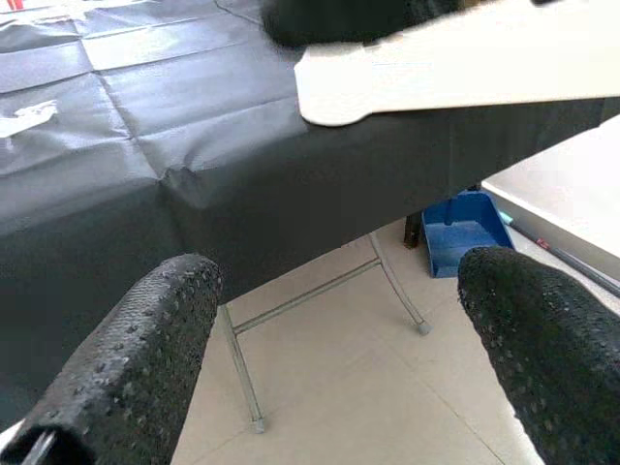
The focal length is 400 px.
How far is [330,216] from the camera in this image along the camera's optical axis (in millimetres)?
352

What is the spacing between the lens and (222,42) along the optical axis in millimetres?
547

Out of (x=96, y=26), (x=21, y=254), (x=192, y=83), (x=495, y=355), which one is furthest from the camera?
(x=96, y=26)

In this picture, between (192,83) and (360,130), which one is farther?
(192,83)

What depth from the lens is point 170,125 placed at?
343 mm

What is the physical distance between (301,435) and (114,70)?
2.464 ft

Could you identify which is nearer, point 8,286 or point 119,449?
point 119,449

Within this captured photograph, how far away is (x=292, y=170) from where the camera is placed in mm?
315

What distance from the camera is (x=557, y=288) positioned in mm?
74

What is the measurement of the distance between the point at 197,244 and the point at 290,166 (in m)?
0.095

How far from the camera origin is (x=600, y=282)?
1.055 meters

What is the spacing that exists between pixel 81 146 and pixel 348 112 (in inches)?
8.77

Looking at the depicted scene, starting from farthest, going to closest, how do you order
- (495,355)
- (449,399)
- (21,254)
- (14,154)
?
(449,399) → (14,154) → (21,254) → (495,355)

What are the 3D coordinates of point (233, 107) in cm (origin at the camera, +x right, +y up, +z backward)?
(-7.3, 11.0, -36.6)

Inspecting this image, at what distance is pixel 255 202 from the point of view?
311 millimetres

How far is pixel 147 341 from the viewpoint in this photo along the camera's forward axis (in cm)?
6.4

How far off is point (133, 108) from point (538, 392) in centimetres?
40.3

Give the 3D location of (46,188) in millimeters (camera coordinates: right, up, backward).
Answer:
(-188, 25, -274)

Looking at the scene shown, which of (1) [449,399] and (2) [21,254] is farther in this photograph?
(1) [449,399]

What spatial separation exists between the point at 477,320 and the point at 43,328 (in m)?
0.288

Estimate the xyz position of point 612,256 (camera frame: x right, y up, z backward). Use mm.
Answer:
(780, -83, -997)

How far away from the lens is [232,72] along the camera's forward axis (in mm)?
446

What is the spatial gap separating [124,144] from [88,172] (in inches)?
1.76
